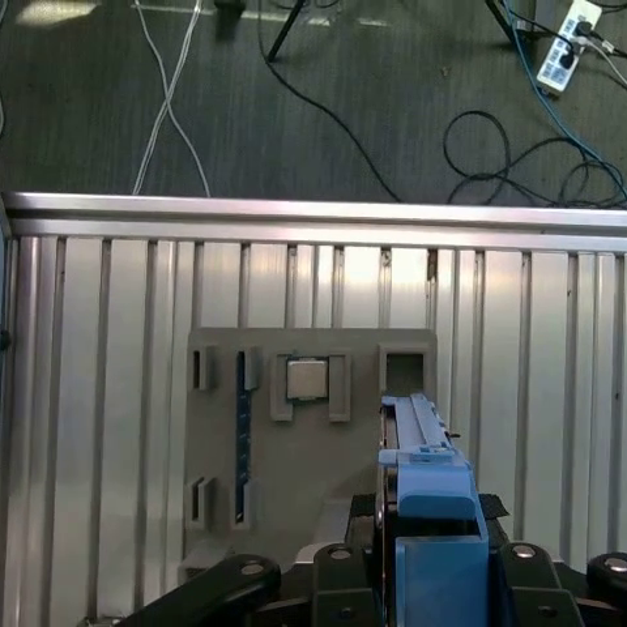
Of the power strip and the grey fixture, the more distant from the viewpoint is the power strip.
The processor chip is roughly 3 centimeters across.
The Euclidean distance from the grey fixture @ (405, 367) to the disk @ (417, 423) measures 23 centimeters.
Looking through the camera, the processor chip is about 42 centimeters away.
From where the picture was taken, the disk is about 19 centimeters away.
